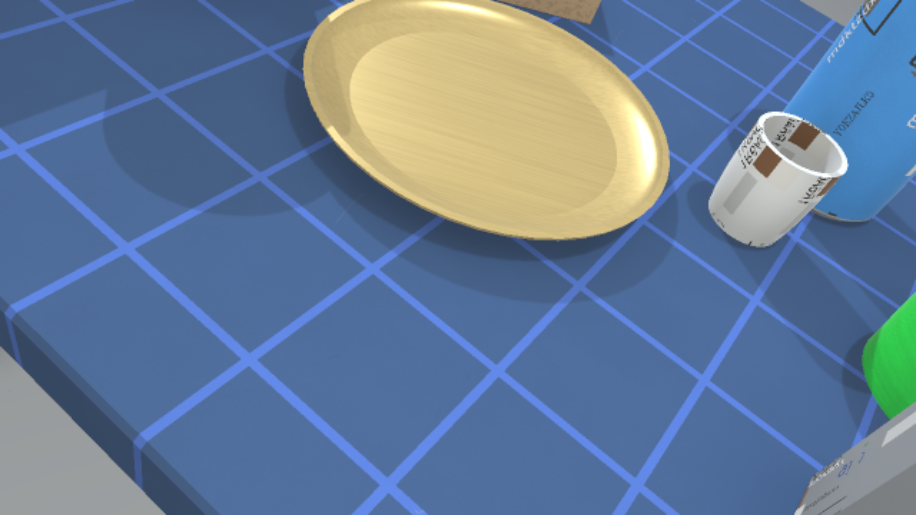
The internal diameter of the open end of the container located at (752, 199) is 3.5 cm.
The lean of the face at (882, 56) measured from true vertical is 0 degrees.
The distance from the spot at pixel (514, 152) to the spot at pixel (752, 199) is 10.2 cm.
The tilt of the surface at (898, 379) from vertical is 4 degrees.
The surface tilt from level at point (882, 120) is 90 degrees.
